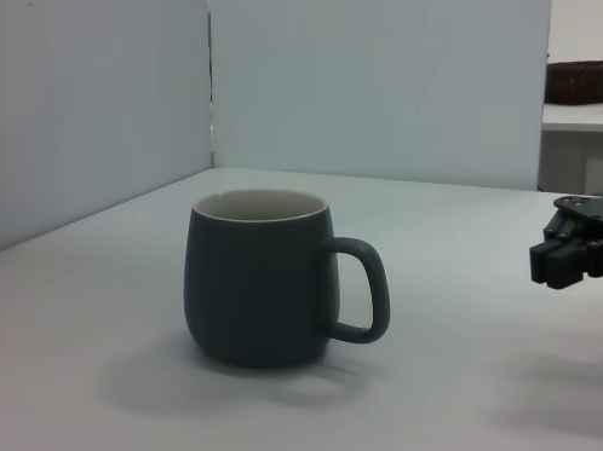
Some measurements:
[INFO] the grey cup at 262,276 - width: 11.0 cm
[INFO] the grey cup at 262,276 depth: 38.2 cm
